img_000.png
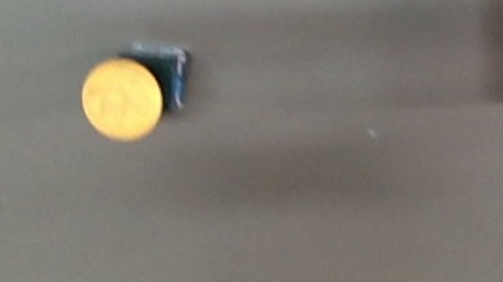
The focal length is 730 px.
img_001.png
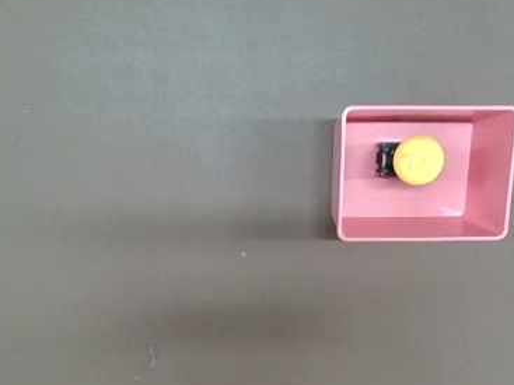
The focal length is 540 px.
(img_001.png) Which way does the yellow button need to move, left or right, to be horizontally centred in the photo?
left

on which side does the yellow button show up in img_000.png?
left

